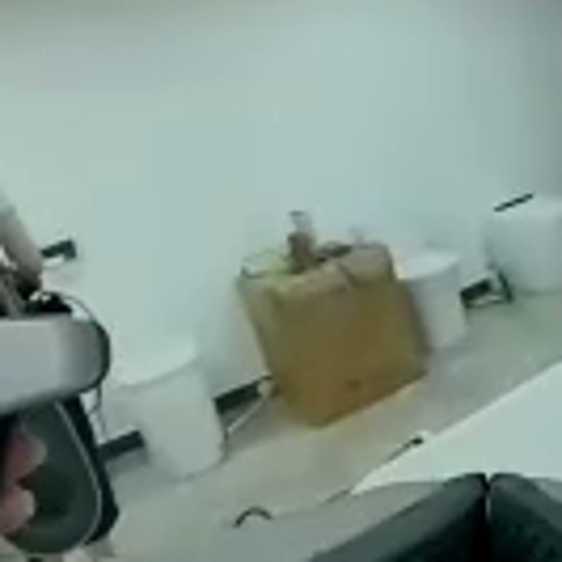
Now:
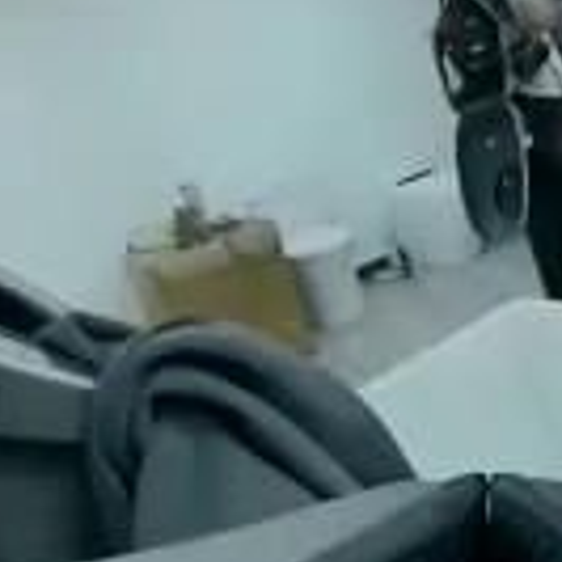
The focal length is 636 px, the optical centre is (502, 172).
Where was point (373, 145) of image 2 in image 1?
[474, 172]
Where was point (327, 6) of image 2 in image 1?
[426, 40]
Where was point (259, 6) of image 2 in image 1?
[363, 41]
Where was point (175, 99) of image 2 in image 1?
[285, 131]
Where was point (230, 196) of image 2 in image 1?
[336, 223]
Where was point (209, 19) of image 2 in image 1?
[315, 54]
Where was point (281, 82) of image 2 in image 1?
[385, 113]
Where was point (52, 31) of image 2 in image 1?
[168, 68]
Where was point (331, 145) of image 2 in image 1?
[434, 174]
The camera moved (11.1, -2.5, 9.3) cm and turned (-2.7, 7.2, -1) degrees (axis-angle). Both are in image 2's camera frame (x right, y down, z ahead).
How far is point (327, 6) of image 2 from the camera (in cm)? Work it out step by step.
In image 1: (426, 40)
Lens distortion: too large to triangulate
Depth ≈ 367.8 cm
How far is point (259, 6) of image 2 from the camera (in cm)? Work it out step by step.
In image 1: (363, 41)
Lens distortion: too large to triangulate
Depth ≈ 340.6 cm
